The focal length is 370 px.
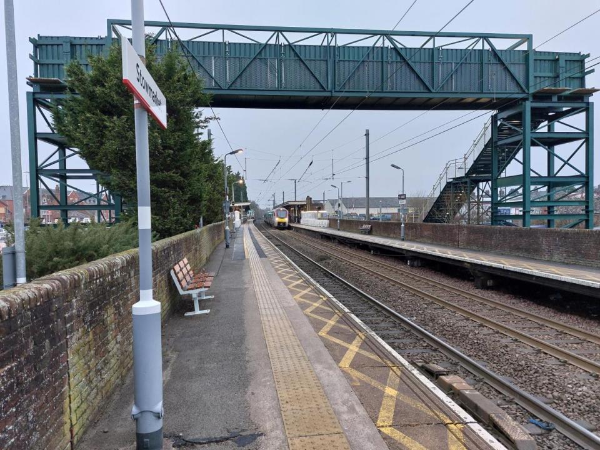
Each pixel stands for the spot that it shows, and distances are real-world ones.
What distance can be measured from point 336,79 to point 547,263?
14533 mm

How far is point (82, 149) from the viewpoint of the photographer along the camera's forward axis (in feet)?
33.5

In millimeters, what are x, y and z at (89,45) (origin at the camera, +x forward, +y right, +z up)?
(19056, -10869, 9257)

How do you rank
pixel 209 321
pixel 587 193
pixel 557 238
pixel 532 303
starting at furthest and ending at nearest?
pixel 587 193 > pixel 557 238 > pixel 532 303 > pixel 209 321

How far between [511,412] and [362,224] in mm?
26130

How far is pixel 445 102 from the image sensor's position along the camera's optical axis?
72.1 ft

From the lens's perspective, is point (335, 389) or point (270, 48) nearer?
point (335, 389)

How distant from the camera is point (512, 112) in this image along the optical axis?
2171 centimetres

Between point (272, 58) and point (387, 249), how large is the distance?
12.4 metres

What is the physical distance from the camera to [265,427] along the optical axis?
11.2 feet

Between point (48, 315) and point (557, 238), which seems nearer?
point (48, 315)

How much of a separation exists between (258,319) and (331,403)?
342cm

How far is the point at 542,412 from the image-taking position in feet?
13.8

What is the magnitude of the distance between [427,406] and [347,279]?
383 inches

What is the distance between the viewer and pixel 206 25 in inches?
780

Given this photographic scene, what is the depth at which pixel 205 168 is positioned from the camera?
1600 cm

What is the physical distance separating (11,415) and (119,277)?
2.17 meters

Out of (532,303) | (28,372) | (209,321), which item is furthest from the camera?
(532,303)

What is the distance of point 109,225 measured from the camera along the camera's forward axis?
43.3 feet

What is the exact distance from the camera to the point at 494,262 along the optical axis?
38.5 ft

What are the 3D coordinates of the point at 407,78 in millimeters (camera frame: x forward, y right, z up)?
(21199, 6183, 8405)

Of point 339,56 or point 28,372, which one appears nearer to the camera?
point 28,372

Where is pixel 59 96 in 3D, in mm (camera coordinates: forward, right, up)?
(17588, -11457, 6106)
